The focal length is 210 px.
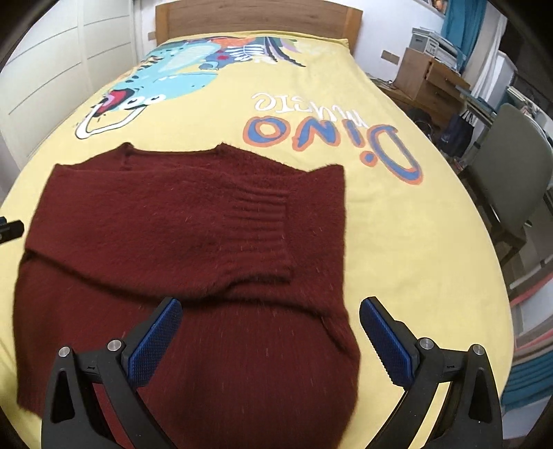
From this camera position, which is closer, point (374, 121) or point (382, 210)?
point (382, 210)

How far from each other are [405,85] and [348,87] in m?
1.181

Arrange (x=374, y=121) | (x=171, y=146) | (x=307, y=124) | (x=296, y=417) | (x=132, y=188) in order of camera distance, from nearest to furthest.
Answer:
(x=296, y=417)
(x=132, y=188)
(x=171, y=146)
(x=307, y=124)
(x=374, y=121)

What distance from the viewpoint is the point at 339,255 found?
0.206 metres

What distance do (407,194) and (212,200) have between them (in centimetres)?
29.9

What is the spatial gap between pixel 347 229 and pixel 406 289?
0.350ft

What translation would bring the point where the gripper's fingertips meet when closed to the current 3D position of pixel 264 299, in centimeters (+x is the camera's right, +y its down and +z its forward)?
(-0.9, 2.3, 5.9)

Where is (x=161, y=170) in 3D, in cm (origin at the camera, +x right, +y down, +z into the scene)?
(-15.1, -8.8, 25.2)

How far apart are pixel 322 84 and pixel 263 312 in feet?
2.444

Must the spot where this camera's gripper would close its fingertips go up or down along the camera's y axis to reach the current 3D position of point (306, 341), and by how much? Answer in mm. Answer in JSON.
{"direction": "down", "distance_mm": 61}

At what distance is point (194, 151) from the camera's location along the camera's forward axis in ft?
0.972

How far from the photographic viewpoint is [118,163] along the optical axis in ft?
0.866

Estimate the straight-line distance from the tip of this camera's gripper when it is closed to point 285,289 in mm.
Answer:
61

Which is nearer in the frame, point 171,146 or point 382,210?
point 382,210

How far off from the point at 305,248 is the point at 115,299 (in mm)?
209

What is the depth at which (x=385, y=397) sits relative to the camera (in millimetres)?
149

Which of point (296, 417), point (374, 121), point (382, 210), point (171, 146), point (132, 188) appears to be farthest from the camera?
point (374, 121)

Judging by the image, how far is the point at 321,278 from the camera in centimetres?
19.4

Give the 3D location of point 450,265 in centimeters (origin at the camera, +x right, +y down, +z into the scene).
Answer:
(26.6, 4.5, 23.5)

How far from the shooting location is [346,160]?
0.320m

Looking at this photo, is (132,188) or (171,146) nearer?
(132,188)

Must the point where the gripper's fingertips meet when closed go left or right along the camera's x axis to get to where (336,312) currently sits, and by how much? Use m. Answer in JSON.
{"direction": "right", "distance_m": 0.058}

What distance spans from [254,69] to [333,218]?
757 millimetres

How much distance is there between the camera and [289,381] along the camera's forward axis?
0.155m

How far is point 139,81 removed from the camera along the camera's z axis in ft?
1.844

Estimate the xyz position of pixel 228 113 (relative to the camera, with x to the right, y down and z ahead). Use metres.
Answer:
(-0.092, -0.254, 0.384)

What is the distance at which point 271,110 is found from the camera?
402mm
